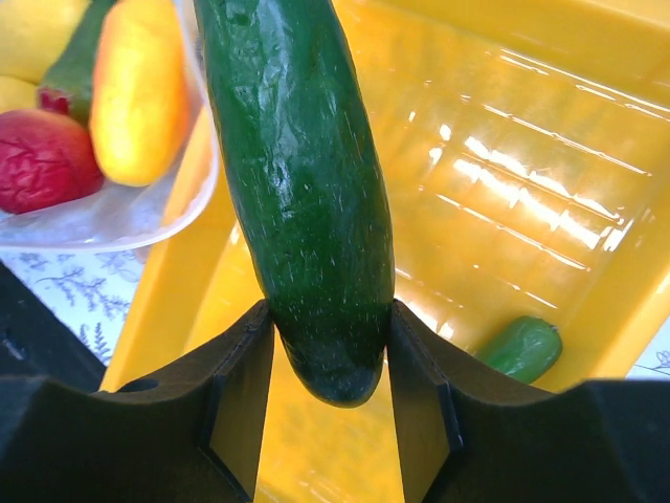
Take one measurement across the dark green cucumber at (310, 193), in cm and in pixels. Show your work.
Real size ≈ 4.3 cm
Edge pixels: (237, 212), (382, 175)
Apparent size = √((382 - 237)² + (212 - 175)²) = 150 px
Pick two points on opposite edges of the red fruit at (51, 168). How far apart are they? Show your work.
Real size ≈ 5.5 cm
Edge pixels: (51, 112), (51, 205)
Apparent size = 205 - 112 = 93 px
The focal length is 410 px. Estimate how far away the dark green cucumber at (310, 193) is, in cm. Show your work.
Distance from the camera = focal length · real size / apparent size = 410 · 4.3 / 150 = 11.8 cm
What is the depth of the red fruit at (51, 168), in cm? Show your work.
Distance from the camera = focal length · real size / apparent size = 410 · 5.5 / 93 = 24.2 cm
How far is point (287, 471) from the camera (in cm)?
30.2
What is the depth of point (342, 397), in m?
0.14
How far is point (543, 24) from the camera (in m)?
0.19
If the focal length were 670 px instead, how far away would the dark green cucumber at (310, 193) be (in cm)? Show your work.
Distance from the camera = focal length · real size / apparent size = 670 · 4.3 / 150 = 19.2 cm
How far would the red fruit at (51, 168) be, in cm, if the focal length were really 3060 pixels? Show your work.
Distance from the camera = focal length · real size / apparent size = 3060 · 5.5 / 93 = 181.0 cm
